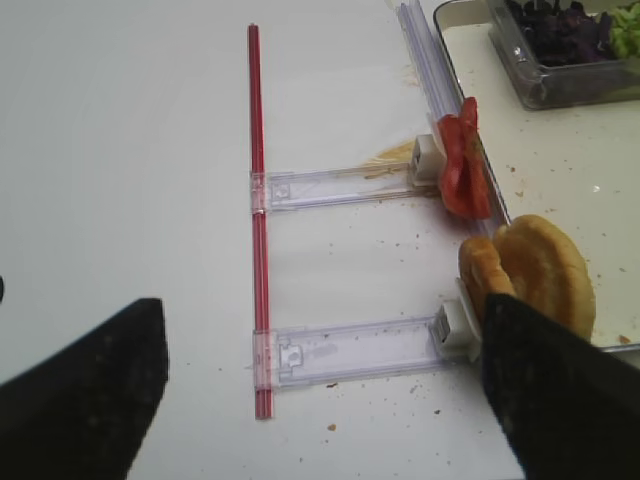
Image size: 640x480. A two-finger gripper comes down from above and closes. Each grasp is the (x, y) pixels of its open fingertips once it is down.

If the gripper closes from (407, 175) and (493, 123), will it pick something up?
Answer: Yes

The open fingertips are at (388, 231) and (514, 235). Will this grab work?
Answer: No

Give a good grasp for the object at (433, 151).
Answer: [[407, 170], [489, 165]]

